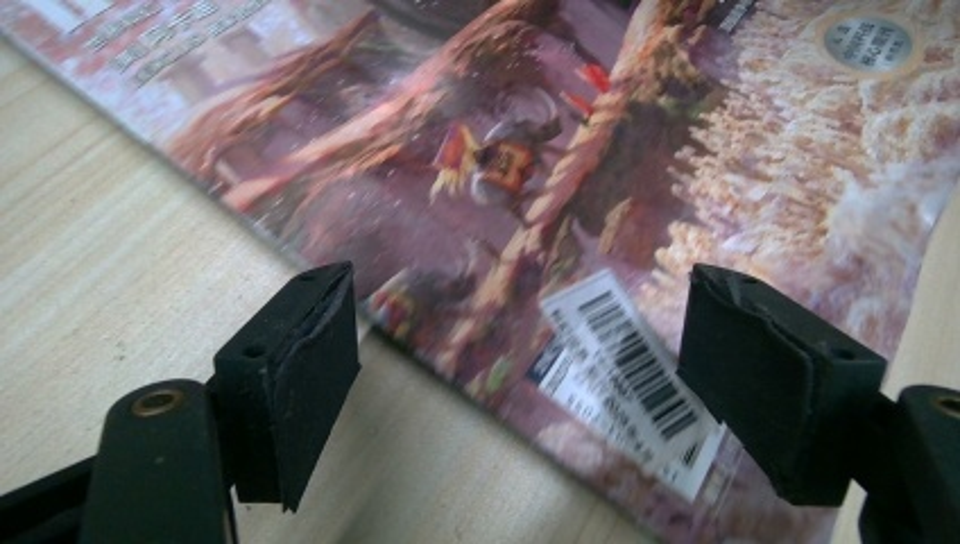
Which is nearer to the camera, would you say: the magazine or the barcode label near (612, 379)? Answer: The barcode label
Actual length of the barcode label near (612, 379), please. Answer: Approximately 47 millimeters
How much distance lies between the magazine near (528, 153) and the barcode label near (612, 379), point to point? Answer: Approximately 58 millimeters
